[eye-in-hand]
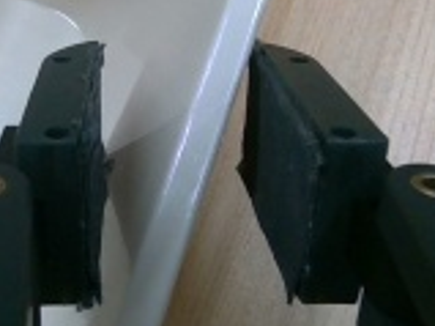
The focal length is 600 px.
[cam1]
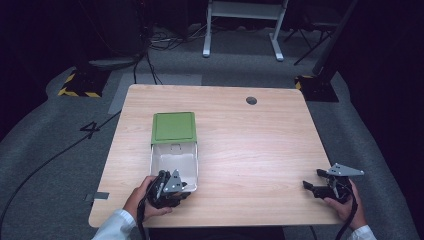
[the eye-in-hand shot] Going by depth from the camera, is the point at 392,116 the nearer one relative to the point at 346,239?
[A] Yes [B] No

[B] No

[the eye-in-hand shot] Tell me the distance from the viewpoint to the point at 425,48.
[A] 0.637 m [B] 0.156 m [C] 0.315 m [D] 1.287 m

[B] 0.156 m

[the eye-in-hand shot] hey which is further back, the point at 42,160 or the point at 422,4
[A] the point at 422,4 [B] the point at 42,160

[A] the point at 422,4

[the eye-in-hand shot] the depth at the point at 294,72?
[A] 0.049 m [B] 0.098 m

[B] 0.098 m

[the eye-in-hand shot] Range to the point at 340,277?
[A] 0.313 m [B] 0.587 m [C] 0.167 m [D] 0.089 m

[D] 0.089 m

